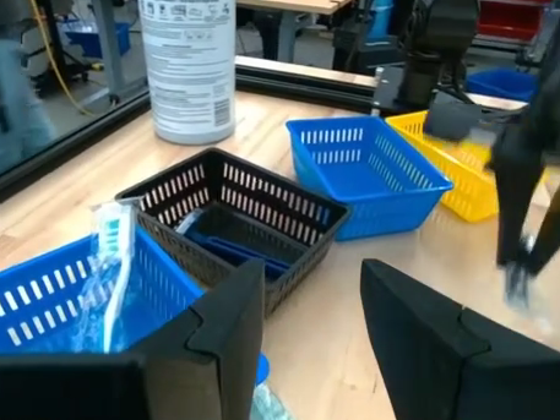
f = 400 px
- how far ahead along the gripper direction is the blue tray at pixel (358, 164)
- Along the tool axis, the blue tray at pixel (358, 164) sits beyond the tool tip by 36.3 centimeters.
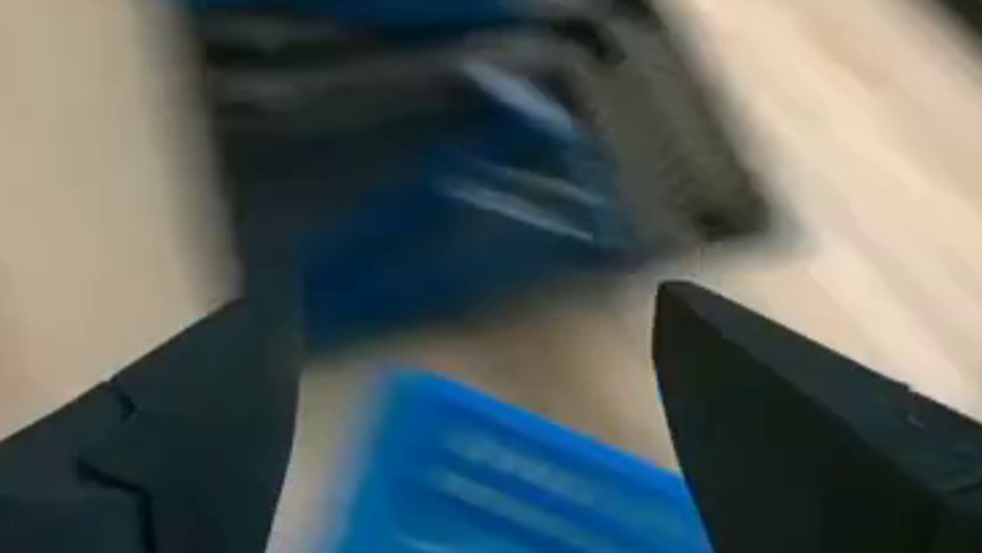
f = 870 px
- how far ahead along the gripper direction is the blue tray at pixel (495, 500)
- Along the tool axis, the blue tray at pixel (495, 500) sits beyond the tool tip by 8.2 centimeters.
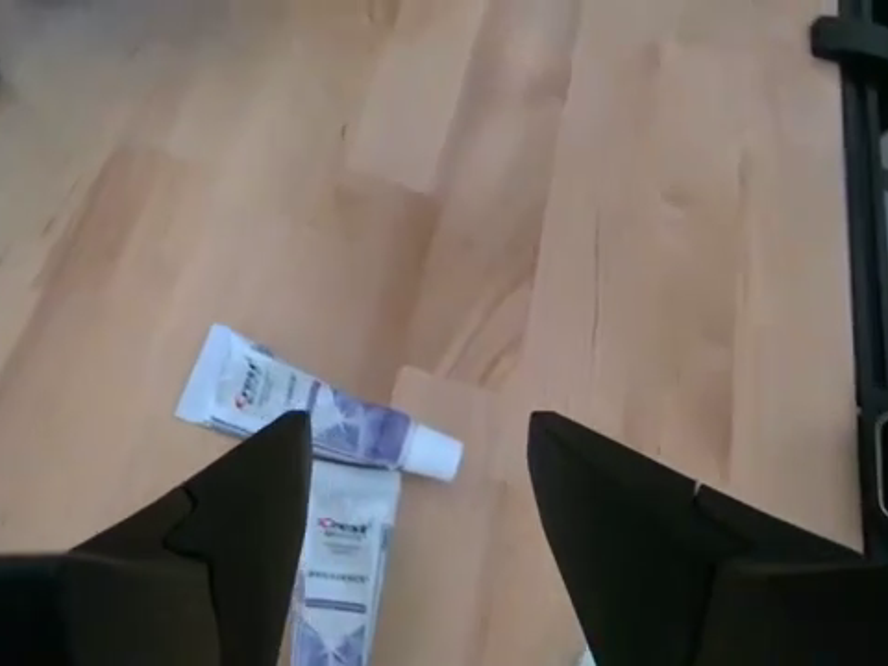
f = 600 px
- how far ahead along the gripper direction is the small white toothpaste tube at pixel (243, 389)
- Along the tool axis, the small white toothpaste tube at pixel (243, 389) sits beyond the tool tip by 9.8 centimeters.
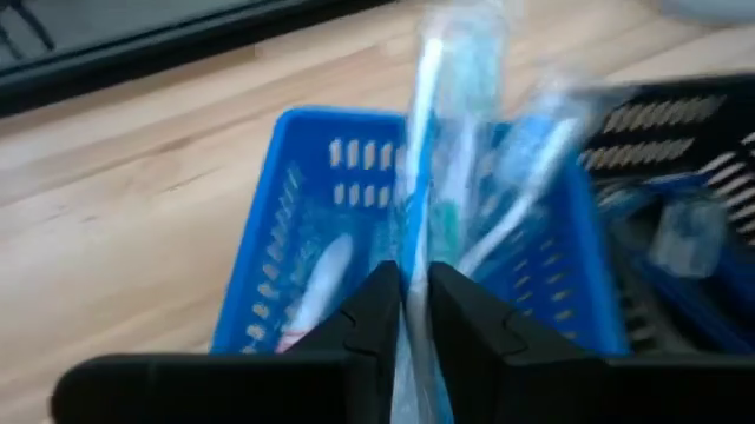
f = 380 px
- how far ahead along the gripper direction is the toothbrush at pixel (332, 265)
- Along the tool axis, the toothbrush at pixel (332, 265) sits beyond the tool tip by 4.6 centimeters.
